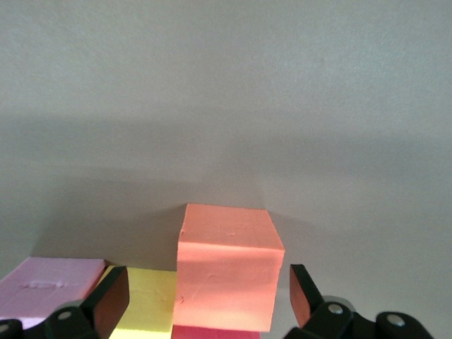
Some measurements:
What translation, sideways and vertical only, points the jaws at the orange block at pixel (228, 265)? 1.1cm right / 0.8cm up
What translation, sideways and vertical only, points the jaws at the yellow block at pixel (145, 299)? 4.6cm left / 3.2cm down
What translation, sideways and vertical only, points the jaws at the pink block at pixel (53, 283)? 11.2cm left / 2.3cm down
